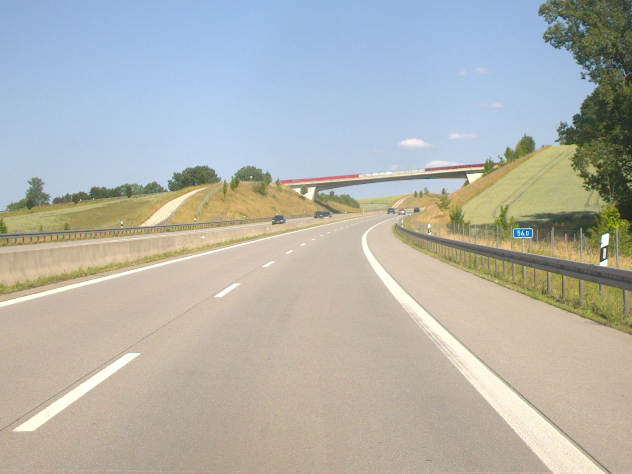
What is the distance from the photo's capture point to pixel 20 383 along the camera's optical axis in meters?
13.2

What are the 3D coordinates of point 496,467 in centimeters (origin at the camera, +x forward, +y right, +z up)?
(893, 113, -143)

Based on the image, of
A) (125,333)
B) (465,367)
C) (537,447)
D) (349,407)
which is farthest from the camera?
(125,333)

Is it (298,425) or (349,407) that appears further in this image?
(349,407)

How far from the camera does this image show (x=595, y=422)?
1076 cm

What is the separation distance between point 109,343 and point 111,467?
873 centimetres

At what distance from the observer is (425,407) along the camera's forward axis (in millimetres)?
11669

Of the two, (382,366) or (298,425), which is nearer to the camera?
(298,425)

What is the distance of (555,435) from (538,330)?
950 centimetres

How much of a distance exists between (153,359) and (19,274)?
1587cm

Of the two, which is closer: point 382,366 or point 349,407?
point 349,407

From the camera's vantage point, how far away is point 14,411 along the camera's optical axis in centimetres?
1137

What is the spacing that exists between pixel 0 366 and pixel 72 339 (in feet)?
10.9

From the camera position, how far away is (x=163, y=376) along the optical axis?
13.8 metres

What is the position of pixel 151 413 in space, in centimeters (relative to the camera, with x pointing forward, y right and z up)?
(1123, -130, -138)

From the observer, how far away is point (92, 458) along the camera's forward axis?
920 centimetres

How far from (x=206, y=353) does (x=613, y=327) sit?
697 centimetres

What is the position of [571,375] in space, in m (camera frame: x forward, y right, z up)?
(14.14, 2.54, -1.36)

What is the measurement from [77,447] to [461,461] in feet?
8.38

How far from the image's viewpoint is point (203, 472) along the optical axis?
859cm

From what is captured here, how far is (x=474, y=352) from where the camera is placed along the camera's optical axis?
16.5m

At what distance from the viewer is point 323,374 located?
14087 mm

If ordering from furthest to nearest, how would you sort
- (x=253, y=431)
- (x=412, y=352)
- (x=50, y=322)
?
(x=50, y=322)
(x=412, y=352)
(x=253, y=431)
